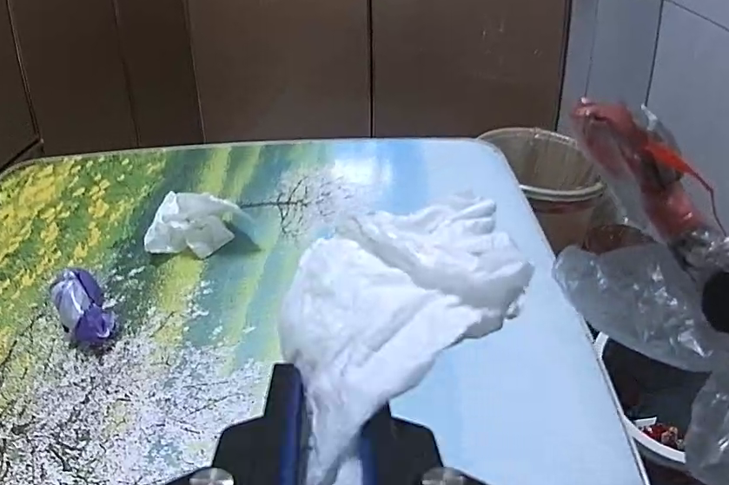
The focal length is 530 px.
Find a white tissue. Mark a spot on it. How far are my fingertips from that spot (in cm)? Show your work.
Where the fingertips would meet: pixel (327, 378), depth ≈ 13.1 cm
White tissue: pixel (188, 220), depth ≈ 40.7 cm
Forward = object depth − fingertip depth = 40.7 − 13.1 = 27.6 cm
Right of the fingertips ≈ -10.9 cm
Down from the fingertips ≈ -4.9 cm
Straight-line distance = √(forward² + right² + down²) = √(27.6² + (-10.9)² + (-4.9)²) = 30.1 cm
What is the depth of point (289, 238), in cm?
42.9
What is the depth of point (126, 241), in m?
0.438
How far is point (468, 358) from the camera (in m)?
0.315
